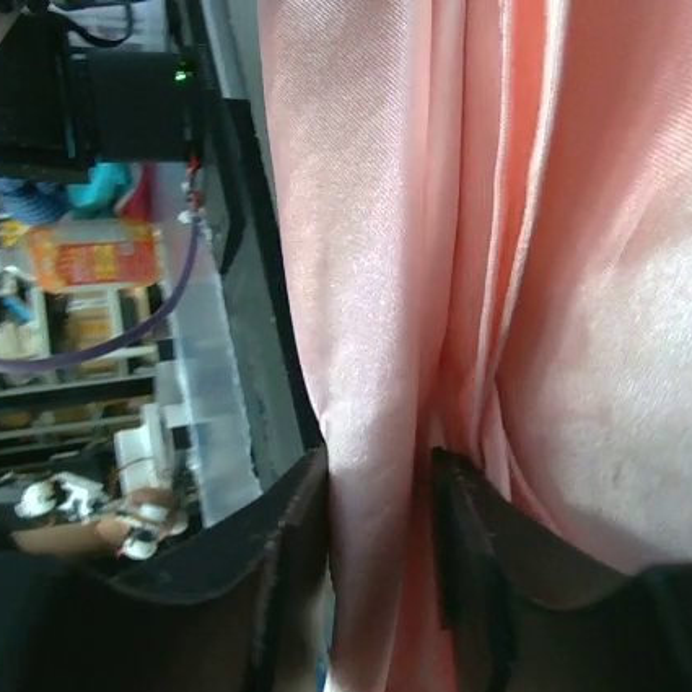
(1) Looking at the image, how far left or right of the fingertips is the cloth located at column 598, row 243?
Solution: Right by 0.034 m.
